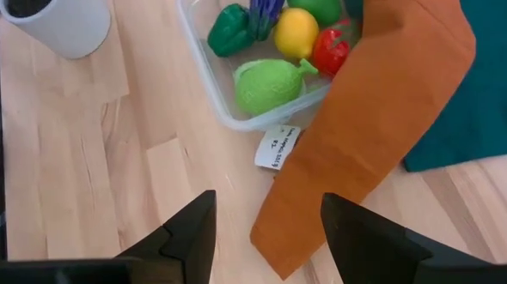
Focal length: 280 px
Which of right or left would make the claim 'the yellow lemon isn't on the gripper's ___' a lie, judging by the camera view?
right

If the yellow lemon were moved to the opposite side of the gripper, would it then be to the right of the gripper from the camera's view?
no

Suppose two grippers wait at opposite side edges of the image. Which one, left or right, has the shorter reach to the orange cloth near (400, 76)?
right

